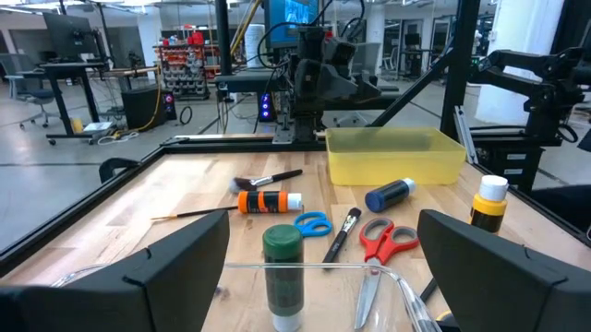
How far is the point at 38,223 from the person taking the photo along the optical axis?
6.885ft

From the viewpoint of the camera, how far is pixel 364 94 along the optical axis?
568 mm

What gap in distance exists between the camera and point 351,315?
0.293 m

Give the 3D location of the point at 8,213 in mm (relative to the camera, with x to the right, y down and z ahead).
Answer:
(-2172, 336, 2225)

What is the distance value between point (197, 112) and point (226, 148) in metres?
4.770

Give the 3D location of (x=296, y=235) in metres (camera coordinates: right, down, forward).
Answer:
(-0.001, 0.056, 0.251)

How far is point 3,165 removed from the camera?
312.4 cm

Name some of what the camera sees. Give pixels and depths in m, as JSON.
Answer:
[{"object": "green pot", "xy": [282, 264], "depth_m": 0.243}]

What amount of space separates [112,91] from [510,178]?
216.72 inches

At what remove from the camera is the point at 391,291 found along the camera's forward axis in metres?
0.319

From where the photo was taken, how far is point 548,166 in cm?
279.2

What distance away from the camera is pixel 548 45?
3.455 meters

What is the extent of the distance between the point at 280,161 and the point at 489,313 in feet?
2.068

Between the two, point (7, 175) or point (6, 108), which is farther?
point (6, 108)

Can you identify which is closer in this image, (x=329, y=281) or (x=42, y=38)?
(x=329, y=281)

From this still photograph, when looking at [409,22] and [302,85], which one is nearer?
[302,85]

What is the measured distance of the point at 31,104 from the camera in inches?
187.65

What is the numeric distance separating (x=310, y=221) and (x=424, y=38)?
515.0 cm
